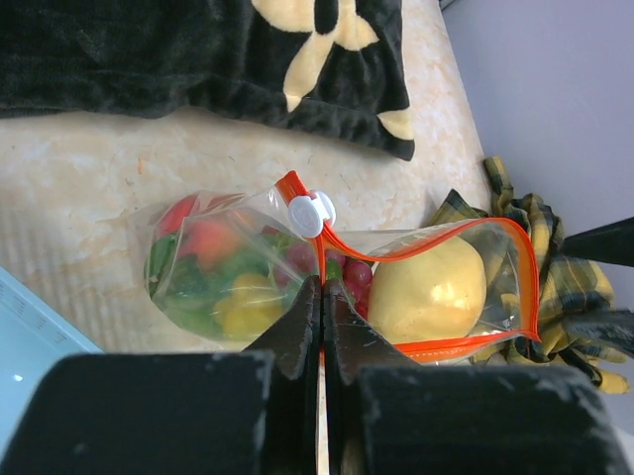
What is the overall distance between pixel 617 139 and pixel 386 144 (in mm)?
425

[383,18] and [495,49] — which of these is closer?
[383,18]

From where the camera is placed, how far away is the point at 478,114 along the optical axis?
30.86 inches

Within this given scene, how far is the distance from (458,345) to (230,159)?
0.29 m

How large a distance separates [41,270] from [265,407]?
32.3 cm

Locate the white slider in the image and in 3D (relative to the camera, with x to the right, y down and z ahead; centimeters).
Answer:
(311, 212), at (-0.3, -0.9, 12.8)

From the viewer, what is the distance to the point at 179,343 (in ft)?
1.09

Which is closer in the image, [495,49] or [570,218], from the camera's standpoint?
[570,218]

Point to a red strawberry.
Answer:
[197,237]

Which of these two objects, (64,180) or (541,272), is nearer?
(64,180)

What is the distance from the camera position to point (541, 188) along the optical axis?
712mm

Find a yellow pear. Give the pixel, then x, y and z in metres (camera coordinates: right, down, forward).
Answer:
(428, 289), at (0.064, 0.031, 0.235)

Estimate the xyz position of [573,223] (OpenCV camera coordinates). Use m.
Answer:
(0.444, -0.026, 0.677)

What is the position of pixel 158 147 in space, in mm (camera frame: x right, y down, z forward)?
(-152, -84, 360)

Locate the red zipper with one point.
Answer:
[428,245]

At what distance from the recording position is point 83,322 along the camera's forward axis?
11.57 inches

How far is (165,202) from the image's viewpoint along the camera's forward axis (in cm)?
35.3

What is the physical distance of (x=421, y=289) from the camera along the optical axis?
235 millimetres

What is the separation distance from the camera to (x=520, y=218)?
63.1 centimetres

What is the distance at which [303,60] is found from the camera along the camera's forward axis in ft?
1.11

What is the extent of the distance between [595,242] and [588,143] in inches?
20.93
